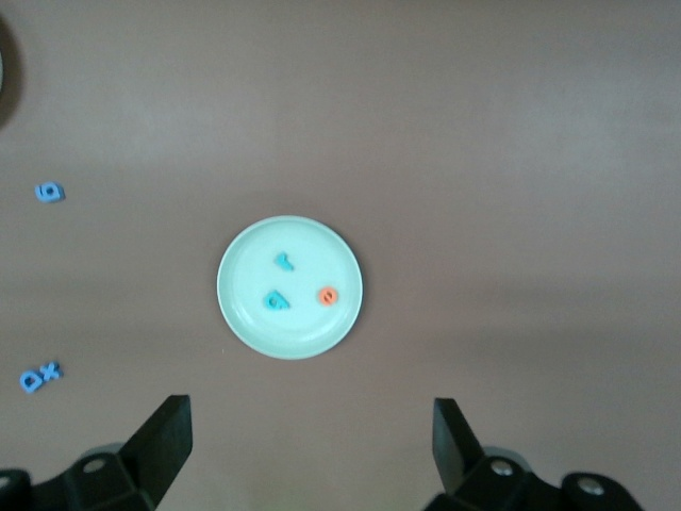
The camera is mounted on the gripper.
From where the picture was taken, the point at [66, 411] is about 631 mm away.
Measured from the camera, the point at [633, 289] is 572 mm away.
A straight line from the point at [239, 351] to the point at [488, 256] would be 383 mm long.
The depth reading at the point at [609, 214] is 555 mm.
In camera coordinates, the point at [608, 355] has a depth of 588 mm.
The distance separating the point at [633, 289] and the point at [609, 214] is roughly 113 mm.
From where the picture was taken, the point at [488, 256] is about 570 mm away.
